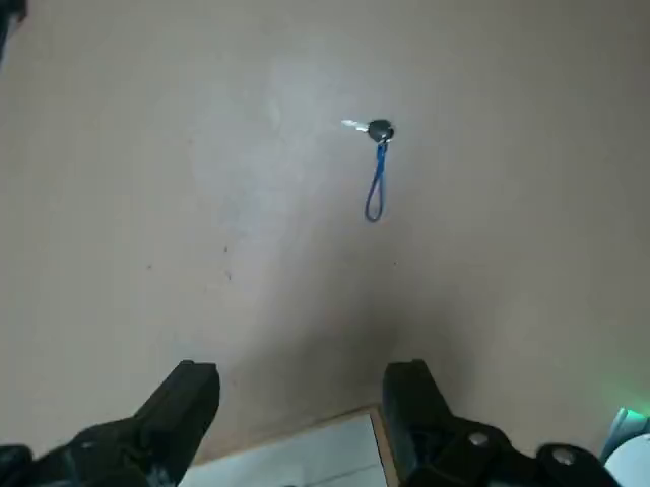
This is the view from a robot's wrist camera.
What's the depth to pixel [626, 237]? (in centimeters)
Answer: 53.1 centimeters
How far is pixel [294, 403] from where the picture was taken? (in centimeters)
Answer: 54.5 centimeters
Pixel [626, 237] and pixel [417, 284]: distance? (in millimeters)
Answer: 293 millimeters
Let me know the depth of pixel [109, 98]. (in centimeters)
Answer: 47.6 centimeters
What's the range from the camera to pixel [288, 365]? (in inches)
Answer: 21.1 inches
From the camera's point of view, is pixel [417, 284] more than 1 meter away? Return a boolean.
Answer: False
